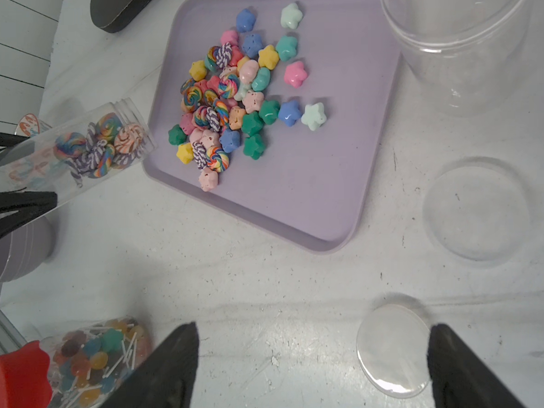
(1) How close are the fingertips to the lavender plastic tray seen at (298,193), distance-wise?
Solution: around 19.6 cm
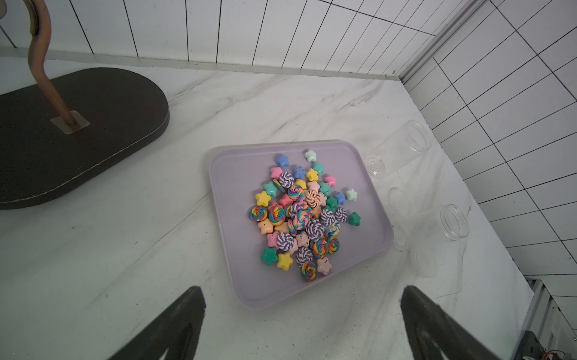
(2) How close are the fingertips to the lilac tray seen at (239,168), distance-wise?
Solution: around 24.9 cm
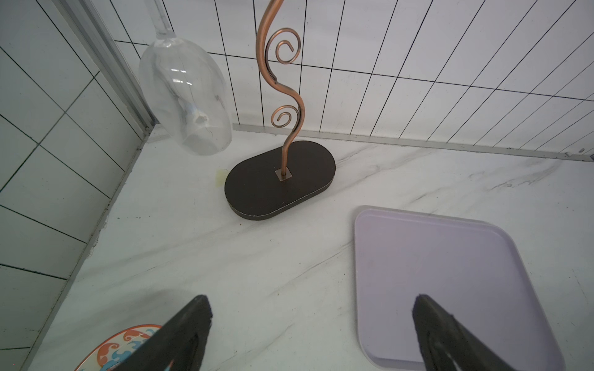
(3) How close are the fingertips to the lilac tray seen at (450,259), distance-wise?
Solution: around 36.8 cm
